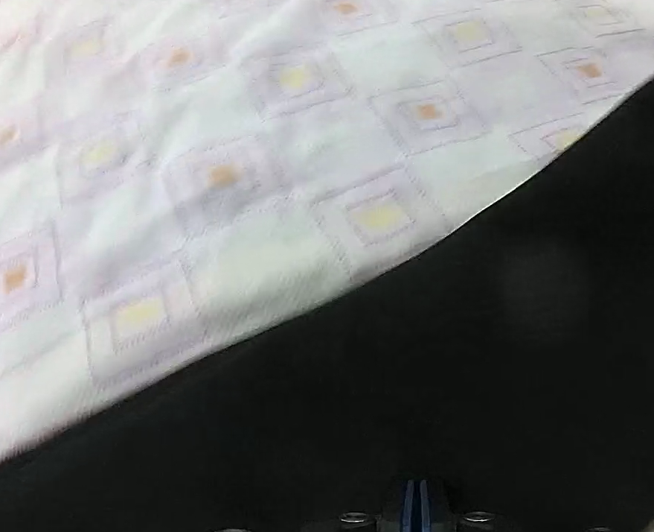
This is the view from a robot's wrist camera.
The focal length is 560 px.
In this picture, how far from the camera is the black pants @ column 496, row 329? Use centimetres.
14.7cm
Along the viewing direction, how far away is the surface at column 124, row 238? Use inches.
7.0in
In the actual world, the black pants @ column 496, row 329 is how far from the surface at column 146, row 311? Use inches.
4.1in
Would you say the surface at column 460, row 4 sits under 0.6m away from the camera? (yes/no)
Yes
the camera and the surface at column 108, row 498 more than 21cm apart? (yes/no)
No
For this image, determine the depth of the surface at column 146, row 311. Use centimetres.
16.2cm
